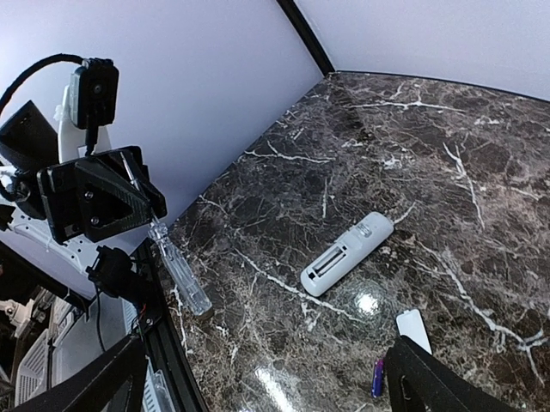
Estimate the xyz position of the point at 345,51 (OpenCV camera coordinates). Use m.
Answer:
(0.214, -0.421, 0.701)

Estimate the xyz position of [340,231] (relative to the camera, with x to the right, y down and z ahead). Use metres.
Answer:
(0.108, 0.036, 0.421)

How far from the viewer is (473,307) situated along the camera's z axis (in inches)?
9.79

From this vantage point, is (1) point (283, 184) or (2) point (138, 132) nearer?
(1) point (283, 184)

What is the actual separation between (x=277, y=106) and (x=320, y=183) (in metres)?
0.381

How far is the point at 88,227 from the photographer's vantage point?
0.677ft

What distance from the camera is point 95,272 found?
48.3 cm

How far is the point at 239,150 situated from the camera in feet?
2.592

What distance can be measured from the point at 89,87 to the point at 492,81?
61.7 cm

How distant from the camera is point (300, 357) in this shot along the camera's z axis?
0.331 metres

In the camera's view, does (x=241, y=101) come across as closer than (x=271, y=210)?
No

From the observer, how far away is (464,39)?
39.4cm

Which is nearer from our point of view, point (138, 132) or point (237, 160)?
point (138, 132)

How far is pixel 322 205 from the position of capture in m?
0.475

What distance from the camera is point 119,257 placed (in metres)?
0.530

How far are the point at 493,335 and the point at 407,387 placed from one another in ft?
0.786

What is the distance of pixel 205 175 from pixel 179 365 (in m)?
0.486

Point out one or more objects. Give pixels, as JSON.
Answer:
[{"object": "slim clear stick", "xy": [180, 269]}]
